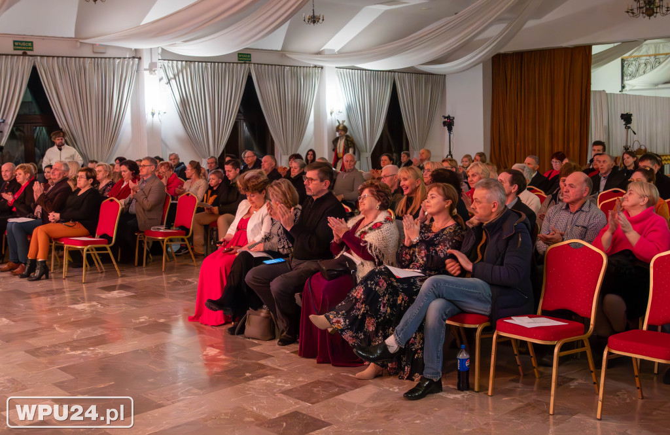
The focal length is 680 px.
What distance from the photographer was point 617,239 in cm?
406

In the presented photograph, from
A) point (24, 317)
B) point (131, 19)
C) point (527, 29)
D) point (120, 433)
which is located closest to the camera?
point (120, 433)

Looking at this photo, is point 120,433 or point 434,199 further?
point 434,199

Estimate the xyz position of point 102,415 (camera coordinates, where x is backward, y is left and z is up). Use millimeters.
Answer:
(-3438, 1179, -1005)

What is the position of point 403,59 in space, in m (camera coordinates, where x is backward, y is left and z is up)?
(-11.91, -1.20, 2.78)

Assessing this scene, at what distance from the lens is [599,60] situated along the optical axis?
49.5 ft

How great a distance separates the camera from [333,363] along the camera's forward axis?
418 centimetres

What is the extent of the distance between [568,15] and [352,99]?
15.9 ft

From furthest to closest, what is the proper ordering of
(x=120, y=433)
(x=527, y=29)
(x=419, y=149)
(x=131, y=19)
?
(x=419, y=149)
(x=527, y=29)
(x=131, y=19)
(x=120, y=433)

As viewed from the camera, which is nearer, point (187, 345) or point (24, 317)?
point (187, 345)

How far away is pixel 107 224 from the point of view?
707 centimetres

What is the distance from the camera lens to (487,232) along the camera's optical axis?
149 inches

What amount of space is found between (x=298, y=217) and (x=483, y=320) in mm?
1738

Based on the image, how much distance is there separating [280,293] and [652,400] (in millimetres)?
2272

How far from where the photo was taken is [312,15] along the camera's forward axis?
12.8m

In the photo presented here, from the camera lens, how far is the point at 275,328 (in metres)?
4.85

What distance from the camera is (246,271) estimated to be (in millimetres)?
4875

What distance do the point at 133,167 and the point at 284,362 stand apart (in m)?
4.46

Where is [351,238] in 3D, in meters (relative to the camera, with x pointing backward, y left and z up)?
(-4.21, -0.10, -0.13)

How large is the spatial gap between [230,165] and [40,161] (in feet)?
19.7

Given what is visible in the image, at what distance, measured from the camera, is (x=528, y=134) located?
15.4 meters

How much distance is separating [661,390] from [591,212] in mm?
1303

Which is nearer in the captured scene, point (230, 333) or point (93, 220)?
point (230, 333)
